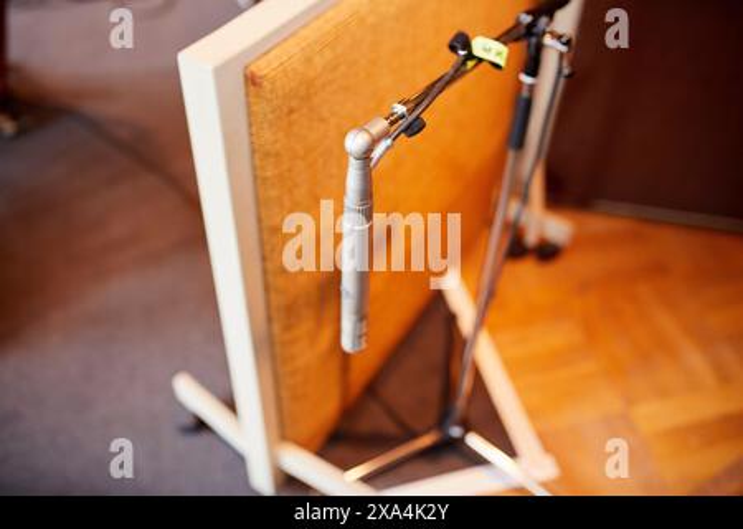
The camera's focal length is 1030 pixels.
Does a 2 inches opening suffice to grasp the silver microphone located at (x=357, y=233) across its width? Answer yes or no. Yes.
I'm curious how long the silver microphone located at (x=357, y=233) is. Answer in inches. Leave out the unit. 6.9
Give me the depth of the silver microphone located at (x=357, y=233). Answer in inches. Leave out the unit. 31.1
